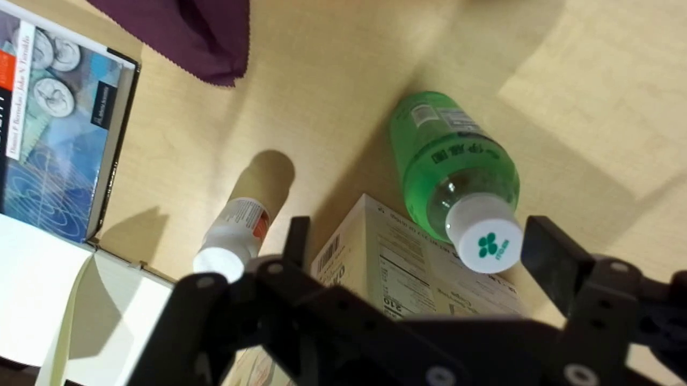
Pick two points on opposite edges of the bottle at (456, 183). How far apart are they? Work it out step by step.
Physical span ~ 6.7 cm
Endpoints: (418, 223), (496, 142)
Span in pixels = sqrt((496 - 418)**2 + (223 - 142)**2) = 112 px
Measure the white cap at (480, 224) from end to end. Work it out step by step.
Physical span ~ 4.2 cm
Endpoints: (466, 196), (503, 270)
Span in pixels = sqrt((503 - 466)**2 + (270 - 196)**2) = 83 px
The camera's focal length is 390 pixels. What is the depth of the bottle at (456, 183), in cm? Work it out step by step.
Distance from the camera = focal length * physical span / span in pixels = 390 * 6.7 / 112 = 23.3 cm
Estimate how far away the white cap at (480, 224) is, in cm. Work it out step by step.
Distance from the camera = focal length * physical span / span in pixels = 390 * 4.2 / 83 = 19.7 cm
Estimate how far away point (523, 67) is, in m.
0.34
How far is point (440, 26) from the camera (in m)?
0.33
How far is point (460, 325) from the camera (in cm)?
9.4
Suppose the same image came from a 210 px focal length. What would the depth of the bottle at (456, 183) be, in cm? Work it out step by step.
Distance from the camera = focal length * physical span / span in pixels = 210 * 6.7 / 112 = 12.6 cm
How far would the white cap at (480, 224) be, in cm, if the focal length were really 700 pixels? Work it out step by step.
Distance from the camera = focal length * physical span / span in pixels = 700 * 4.2 / 83 = 35.4 cm
